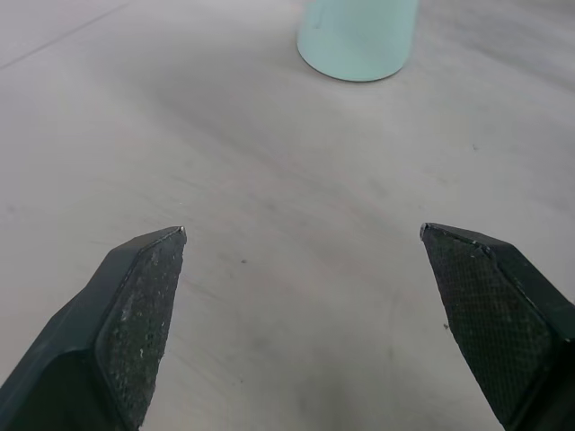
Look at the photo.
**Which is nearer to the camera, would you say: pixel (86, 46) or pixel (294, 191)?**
Pixel (294, 191).

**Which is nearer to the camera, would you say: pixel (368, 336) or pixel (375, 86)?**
Pixel (368, 336).

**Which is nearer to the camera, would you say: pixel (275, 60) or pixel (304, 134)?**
Pixel (304, 134).

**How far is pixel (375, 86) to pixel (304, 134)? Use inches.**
2.6 inches.

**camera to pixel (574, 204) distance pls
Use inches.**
7.1 inches.

